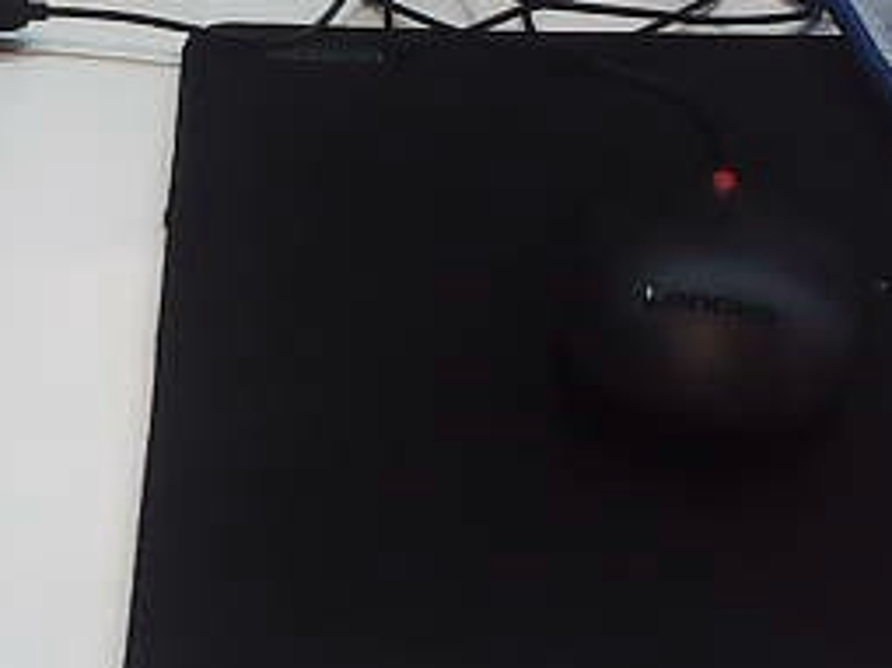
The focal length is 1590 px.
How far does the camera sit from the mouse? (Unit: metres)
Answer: around 0.32 m
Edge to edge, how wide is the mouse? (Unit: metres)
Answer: around 0.06 m
